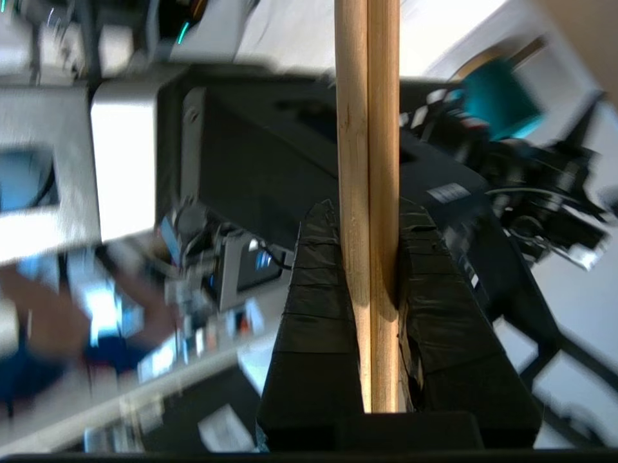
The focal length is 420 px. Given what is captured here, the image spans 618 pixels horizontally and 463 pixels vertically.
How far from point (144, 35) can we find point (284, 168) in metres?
0.60

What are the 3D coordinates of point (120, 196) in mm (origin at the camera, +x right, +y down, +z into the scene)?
(-175, -33, 396)

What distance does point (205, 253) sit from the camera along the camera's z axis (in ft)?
1.65

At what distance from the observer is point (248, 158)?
0.37 m

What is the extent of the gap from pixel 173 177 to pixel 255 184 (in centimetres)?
10.1

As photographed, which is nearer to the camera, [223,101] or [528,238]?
[223,101]

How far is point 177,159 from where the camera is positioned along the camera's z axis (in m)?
0.41

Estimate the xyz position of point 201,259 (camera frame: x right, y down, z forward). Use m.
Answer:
(-0.128, 0.034, 0.506)

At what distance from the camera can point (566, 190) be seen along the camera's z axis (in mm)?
493

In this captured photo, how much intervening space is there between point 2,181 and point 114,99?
0.355ft

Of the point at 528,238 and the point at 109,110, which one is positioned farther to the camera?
the point at 528,238

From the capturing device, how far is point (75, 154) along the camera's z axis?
35.7 cm

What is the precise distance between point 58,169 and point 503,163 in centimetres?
50.0

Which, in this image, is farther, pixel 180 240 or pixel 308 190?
pixel 180 240

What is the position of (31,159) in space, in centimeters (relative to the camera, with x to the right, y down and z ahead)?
(-22.1, -5.8, 34.1)

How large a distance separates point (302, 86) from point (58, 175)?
247 mm

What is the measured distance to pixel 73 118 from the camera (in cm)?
34.0

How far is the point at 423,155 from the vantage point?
1.152 feet

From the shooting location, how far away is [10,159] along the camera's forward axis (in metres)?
0.33

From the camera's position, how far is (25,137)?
1.084 feet

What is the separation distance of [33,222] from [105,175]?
0.07 meters
